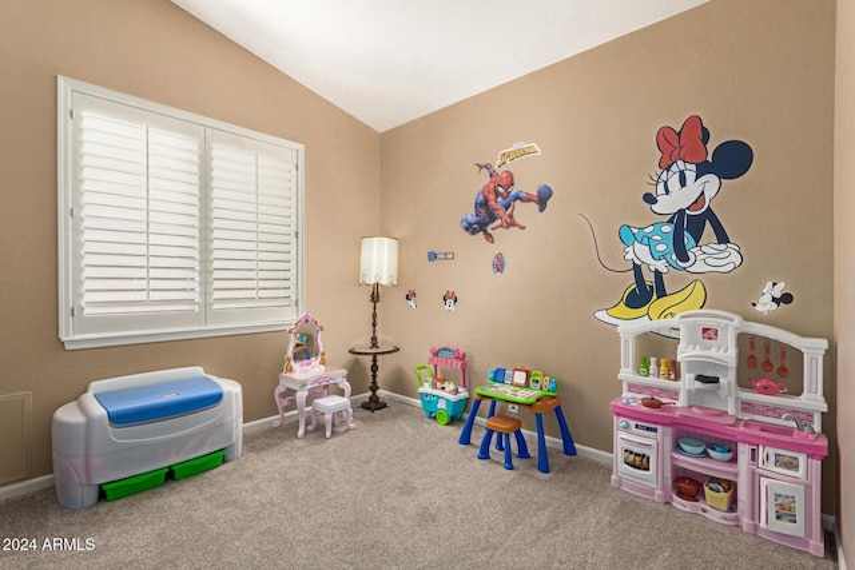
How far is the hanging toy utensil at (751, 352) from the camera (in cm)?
224.2
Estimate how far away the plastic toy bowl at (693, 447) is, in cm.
224.0
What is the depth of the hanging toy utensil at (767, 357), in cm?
220.2
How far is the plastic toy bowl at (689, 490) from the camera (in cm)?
222.1
